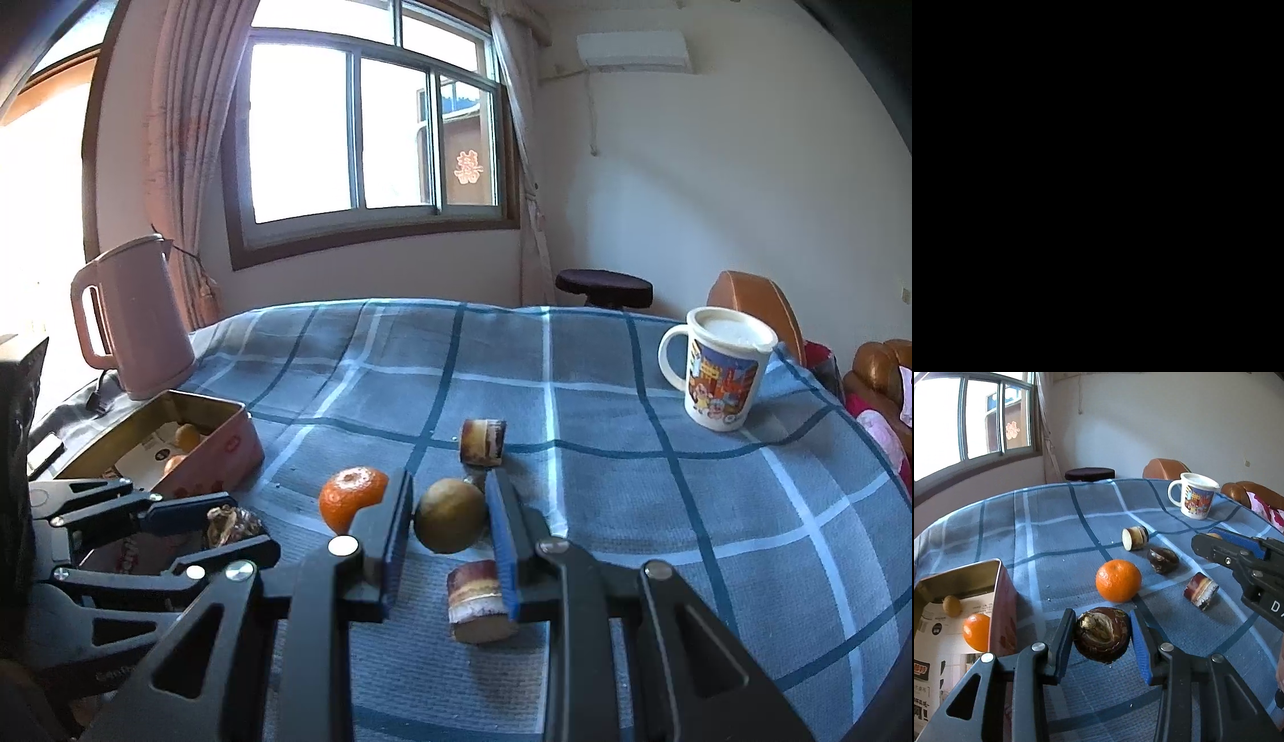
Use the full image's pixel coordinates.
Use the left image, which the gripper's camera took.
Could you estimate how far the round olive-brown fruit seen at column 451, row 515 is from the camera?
Around 10.7 centimeters.
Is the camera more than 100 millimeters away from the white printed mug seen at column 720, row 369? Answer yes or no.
Yes.
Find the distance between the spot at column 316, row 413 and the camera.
Maybe 31.2 centimeters.
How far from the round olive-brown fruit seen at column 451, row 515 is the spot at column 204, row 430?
Just about 30.3 centimeters.
